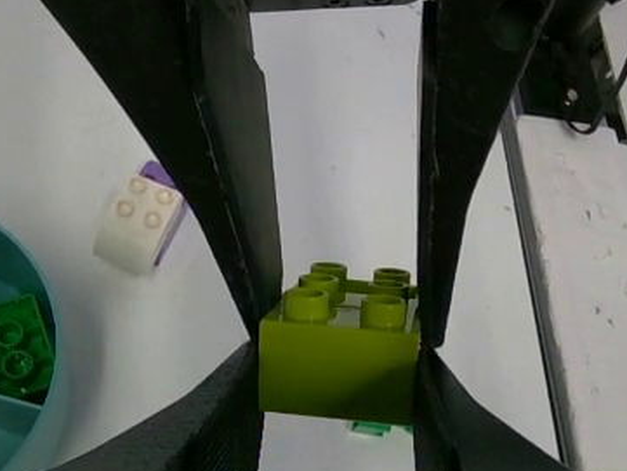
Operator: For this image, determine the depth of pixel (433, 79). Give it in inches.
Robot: Estimated at 4.1 in.
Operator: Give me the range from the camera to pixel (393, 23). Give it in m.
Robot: It's 0.548 m away.
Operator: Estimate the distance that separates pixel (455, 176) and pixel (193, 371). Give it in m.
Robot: It comes to 0.297 m.
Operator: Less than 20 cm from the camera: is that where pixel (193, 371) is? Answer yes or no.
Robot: no
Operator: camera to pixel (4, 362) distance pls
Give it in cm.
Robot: The depth is 31.7 cm.
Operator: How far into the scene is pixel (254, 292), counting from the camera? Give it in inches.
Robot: That's 5.4 in.
